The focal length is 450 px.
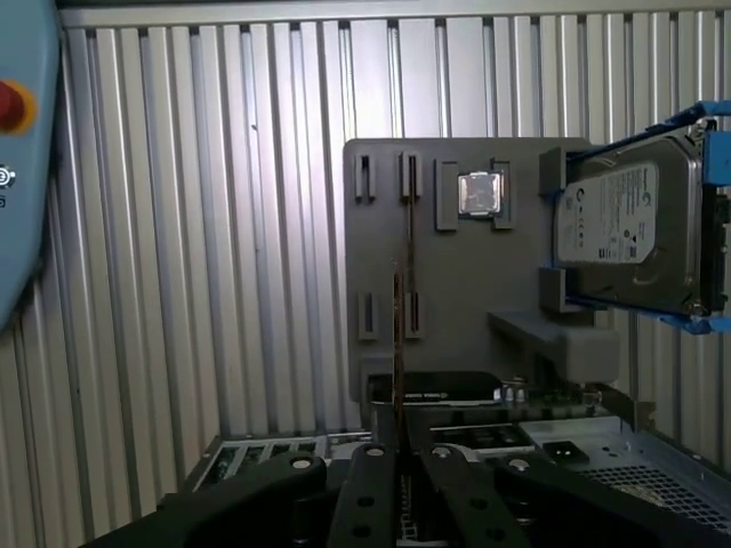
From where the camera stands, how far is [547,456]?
1.082ft

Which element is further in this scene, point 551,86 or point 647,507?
point 551,86

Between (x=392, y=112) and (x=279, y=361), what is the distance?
223 mm

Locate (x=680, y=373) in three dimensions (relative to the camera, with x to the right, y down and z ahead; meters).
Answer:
(0.278, 0.084, 0.395)

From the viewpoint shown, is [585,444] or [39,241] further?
[585,444]

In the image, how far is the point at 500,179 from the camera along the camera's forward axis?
1.158 ft

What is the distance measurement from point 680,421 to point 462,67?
36.3 centimetres

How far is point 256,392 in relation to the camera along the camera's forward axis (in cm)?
37.4

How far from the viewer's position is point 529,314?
1.189 feet

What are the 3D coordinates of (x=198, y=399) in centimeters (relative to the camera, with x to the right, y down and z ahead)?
(-13.9, 9.9, 37.1)

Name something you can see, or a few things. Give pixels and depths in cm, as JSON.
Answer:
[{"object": "drive", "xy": [628, 223], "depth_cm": 27.5}, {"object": "grey holder", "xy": [377, 252], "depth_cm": 36.3}, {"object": "square silver chip", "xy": [480, 194], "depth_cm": 35.5}]

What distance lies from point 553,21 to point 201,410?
17.01 inches

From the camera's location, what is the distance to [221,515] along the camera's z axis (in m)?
0.087

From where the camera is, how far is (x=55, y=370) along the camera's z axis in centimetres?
36.3

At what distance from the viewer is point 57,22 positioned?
1.080 ft

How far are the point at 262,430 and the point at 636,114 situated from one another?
1.353 ft

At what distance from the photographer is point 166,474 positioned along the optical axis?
0.374 m

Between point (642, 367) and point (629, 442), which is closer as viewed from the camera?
point (629, 442)
